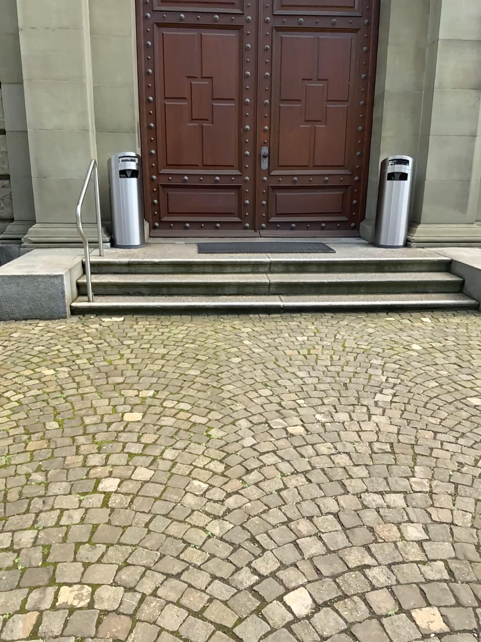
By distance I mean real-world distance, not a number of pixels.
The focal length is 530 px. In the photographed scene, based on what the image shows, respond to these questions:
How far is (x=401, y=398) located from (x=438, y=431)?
40 cm

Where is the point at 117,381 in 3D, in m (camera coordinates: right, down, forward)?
(-0.76, 0.42, 3.34)

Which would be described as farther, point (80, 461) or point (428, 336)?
point (428, 336)

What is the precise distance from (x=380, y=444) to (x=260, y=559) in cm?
99

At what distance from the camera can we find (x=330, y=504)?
2195mm

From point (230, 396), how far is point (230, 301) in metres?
1.74

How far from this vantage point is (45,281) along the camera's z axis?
4676 mm

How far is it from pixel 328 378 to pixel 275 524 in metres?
1.45

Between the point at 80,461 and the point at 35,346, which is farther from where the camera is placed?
the point at 35,346

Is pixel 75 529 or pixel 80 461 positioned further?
pixel 80 461

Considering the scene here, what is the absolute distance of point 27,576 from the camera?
1.81 m

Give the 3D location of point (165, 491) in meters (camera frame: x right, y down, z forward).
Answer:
(-0.32, 0.76, 2.26)

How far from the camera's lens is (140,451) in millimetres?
2562

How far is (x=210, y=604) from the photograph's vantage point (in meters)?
1.71

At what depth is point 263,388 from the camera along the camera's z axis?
3262 millimetres

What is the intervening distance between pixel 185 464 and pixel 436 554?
1.12m

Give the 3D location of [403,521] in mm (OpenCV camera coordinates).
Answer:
(646, 817, 2094)

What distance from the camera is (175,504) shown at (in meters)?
2.18

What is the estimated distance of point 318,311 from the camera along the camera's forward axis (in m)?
4.73

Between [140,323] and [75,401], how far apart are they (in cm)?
150

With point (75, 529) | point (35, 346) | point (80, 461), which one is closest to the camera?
point (75, 529)

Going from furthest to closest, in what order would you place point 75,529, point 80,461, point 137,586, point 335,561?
point 80,461 > point 75,529 > point 335,561 > point 137,586

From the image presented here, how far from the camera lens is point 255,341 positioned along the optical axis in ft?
13.3
